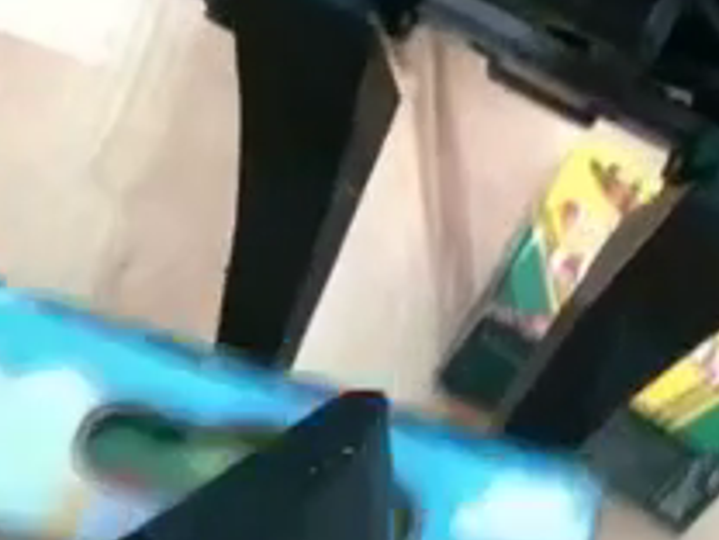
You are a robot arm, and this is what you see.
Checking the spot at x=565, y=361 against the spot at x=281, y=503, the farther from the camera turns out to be the spot at x=565, y=361.
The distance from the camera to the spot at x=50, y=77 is 0.293 m.
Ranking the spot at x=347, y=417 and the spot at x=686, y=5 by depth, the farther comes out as the spot at x=686, y=5.
